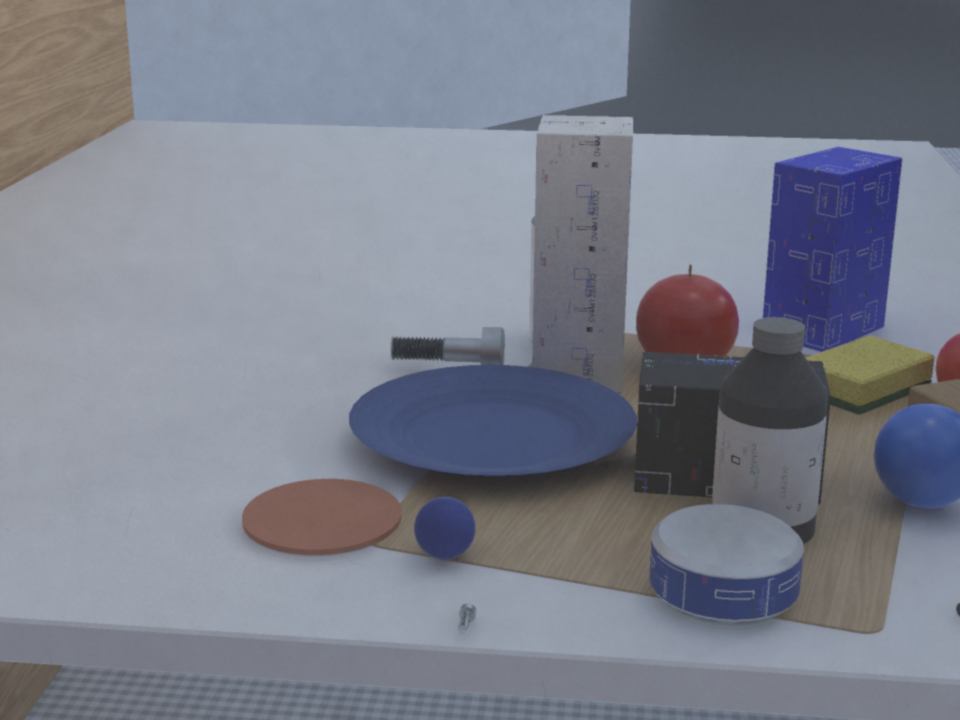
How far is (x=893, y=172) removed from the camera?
1.197 m

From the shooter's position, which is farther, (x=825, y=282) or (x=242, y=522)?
(x=825, y=282)

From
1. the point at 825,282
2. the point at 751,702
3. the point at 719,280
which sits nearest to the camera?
the point at 751,702

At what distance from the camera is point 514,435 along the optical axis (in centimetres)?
101.0

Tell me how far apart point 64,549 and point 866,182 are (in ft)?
2.297

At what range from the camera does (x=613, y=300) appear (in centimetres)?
107.3

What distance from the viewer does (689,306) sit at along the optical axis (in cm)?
110.3

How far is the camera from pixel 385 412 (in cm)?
102.7

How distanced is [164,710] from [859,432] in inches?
45.93

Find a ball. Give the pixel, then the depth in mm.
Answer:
(444, 528), 825 mm

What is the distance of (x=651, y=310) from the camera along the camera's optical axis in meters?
1.117

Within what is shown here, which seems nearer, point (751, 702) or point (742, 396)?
point (751, 702)

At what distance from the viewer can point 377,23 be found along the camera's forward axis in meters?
5.040

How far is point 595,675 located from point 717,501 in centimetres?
16.9

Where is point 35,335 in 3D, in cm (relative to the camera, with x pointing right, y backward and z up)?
(-38.3, -122.4, 2.1)

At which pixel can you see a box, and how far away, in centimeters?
(582,245), 106.1 centimeters

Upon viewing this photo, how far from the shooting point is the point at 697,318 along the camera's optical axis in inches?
43.34

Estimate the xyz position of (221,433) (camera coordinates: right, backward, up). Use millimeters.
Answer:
(-187, -1025, -53)

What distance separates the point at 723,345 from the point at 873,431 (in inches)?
5.57
